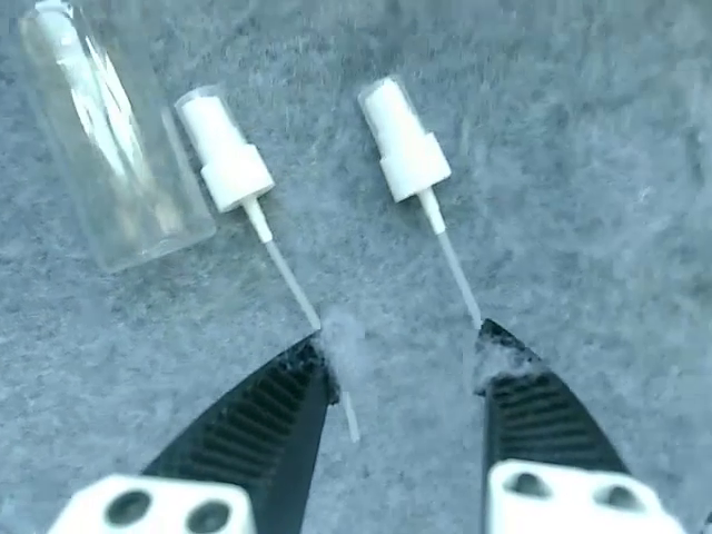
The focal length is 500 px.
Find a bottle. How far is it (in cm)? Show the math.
Location: (107, 121)
Edges: (52, 146), (165, 104)
Size in pixels = √((165 − 52)² + (146 − 104)²) = 121 px
Actual size ≈ 4.6 cm
Depth = focal length × actual size / size in pixels = 500 × 4.6 / 121 = 19.0 cm
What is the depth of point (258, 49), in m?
0.190
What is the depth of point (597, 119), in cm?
19.8
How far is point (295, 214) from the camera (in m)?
0.200
